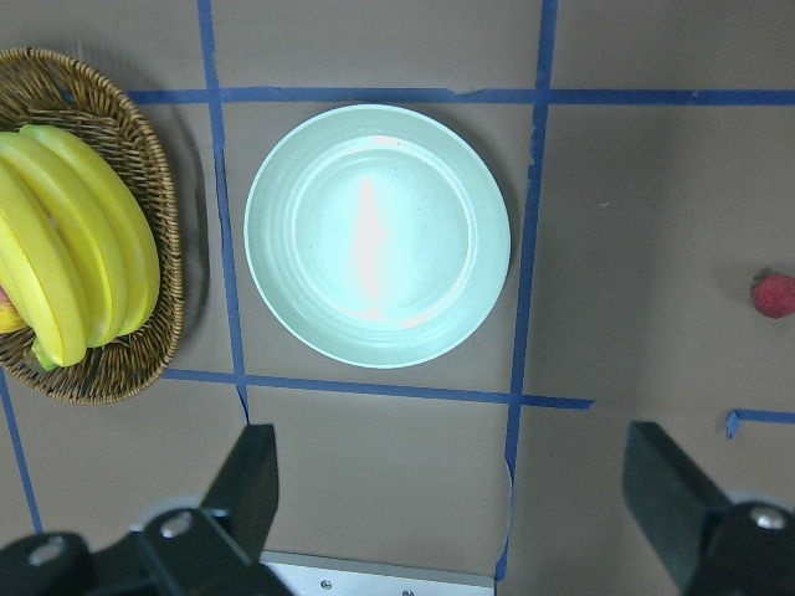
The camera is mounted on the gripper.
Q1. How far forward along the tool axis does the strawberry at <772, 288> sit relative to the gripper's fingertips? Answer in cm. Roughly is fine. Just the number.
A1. 25

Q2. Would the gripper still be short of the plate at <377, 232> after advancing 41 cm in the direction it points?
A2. nope

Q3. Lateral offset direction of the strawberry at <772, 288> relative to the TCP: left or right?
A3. right

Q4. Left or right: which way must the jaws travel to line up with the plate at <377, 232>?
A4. left

